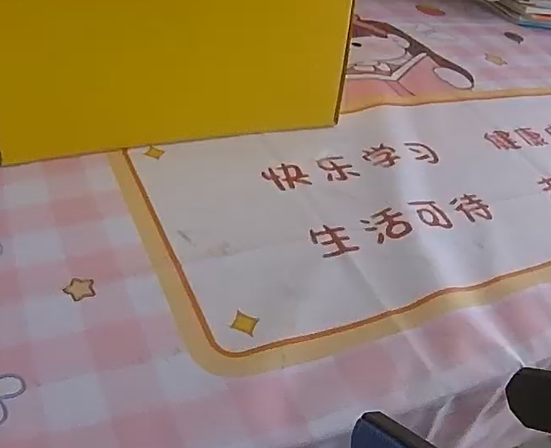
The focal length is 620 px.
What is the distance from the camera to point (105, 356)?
10.53 inches

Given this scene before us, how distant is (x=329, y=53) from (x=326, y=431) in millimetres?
256

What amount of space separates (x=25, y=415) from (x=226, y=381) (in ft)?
0.291

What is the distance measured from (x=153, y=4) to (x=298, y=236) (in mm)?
158

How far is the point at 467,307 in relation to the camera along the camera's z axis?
0.322 m

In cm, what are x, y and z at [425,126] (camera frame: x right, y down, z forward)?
(11.9, -7.6, 47.2)

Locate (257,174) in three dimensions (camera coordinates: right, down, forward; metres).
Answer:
(-0.011, -0.031, 0.393)

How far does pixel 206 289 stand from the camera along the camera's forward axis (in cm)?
30.9

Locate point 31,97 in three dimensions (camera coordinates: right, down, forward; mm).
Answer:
(-145, -79, 350)

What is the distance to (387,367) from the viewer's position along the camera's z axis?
11.16 inches

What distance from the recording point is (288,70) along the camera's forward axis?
0.406m

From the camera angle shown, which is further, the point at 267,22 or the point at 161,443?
the point at 267,22

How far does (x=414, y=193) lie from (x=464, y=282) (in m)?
0.079

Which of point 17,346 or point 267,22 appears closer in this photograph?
point 17,346

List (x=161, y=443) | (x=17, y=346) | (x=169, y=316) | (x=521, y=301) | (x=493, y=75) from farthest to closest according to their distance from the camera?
(x=493, y=75) > (x=521, y=301) > (x=169, y=316) > (x=17, y=346) > (x=161, y=443)

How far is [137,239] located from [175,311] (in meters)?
0.057

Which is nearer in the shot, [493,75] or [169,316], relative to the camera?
[169,316]

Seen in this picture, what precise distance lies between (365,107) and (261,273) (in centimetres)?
21.2

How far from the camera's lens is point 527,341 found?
307mm

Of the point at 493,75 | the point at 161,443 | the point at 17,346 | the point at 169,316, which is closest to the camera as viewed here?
the point at 161,443

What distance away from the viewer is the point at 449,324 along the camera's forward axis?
1.018 feet

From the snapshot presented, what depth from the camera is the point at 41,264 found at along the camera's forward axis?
307 mm

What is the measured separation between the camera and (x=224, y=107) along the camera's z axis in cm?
40.6
